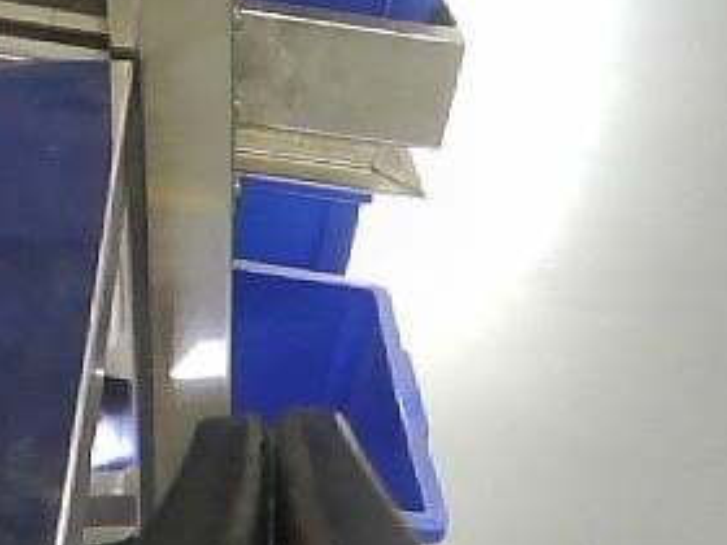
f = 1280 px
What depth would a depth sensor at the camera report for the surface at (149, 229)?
27.5 in
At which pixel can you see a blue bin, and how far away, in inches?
(331, 362), 50.8 in
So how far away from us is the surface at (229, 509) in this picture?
3.8 in
